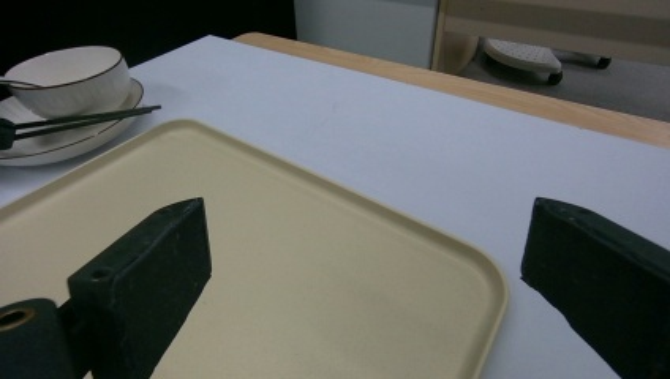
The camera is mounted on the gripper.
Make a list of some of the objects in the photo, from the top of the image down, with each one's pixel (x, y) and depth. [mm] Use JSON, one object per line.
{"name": "white bowl", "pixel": [86, 79], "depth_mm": 341}
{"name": "white saucer", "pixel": [68, 144], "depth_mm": 372}
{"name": "beige tray", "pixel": [313, 277], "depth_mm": 237}

